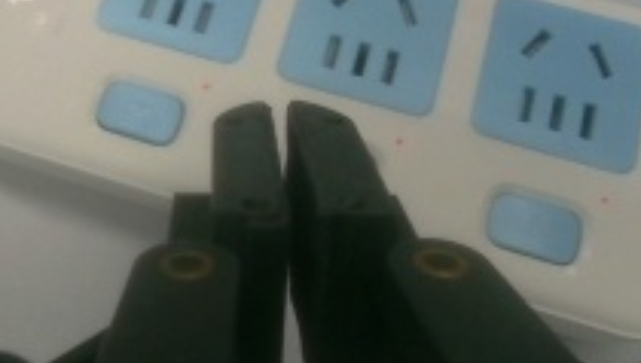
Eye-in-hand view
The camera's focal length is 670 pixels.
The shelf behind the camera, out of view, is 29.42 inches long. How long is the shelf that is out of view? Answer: 29.42 inches
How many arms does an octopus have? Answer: Eight arms
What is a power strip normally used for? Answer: It lets several electrical devices be plugged in from a single wall outlet.
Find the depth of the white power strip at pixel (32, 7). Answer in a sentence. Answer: Measured from the camera, the white power strip at pixel (32, 7) is 13.8 cm away.
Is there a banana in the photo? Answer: No, there isn't.
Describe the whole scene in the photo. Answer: A dark two-fingered gripper reaches in from the bottom of the view, its fingers close together. Beyond it is a white power strip with blue socket panels and blue buttons, lying at a slant on a pale grey surface.
